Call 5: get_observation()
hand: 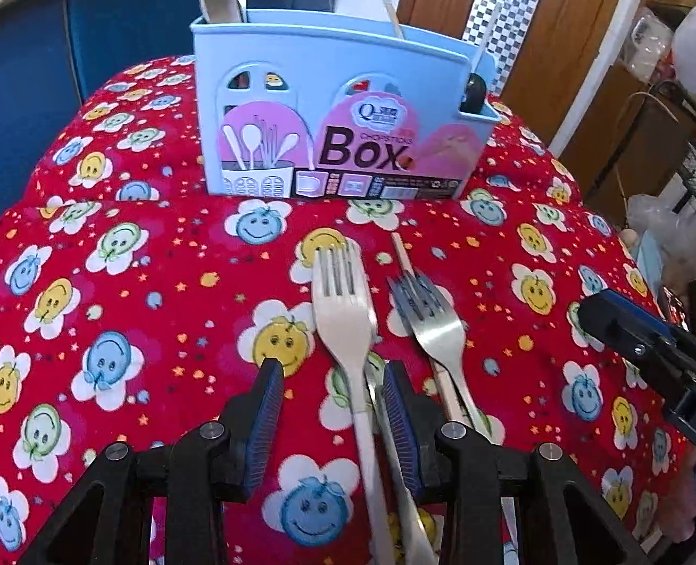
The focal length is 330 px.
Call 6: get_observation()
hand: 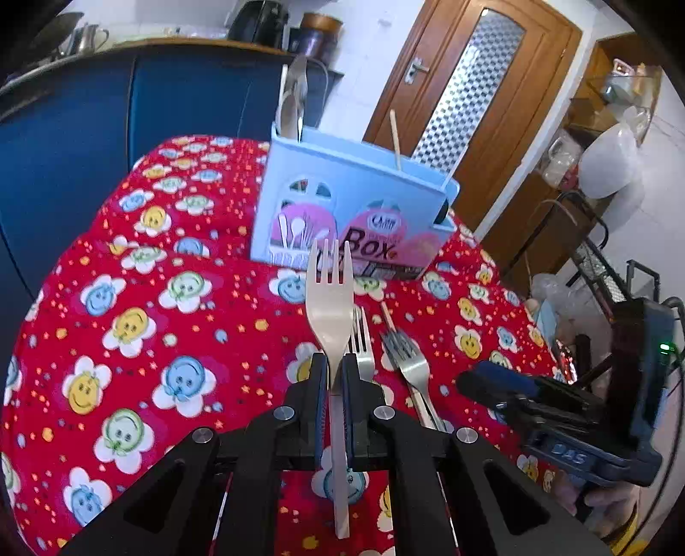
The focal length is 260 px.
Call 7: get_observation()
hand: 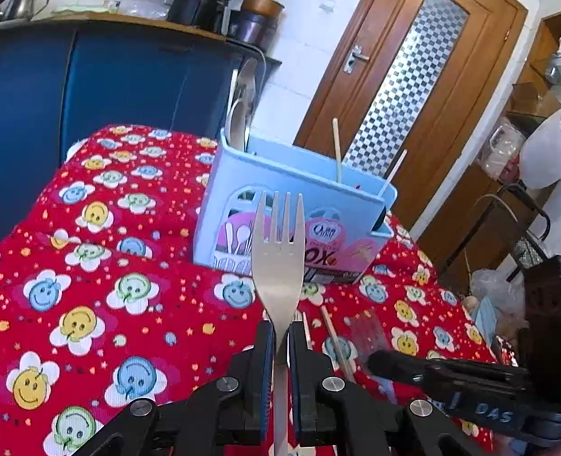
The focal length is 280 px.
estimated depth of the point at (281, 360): 11.3 cm
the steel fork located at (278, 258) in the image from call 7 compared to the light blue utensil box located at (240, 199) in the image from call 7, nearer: the steel fork
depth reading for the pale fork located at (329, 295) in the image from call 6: 13.4 cm
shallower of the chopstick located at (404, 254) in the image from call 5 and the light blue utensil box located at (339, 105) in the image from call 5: the light blue utensil box
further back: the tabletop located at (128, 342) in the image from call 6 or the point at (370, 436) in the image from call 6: the tabletop located at (128, 342) in the image from call 6
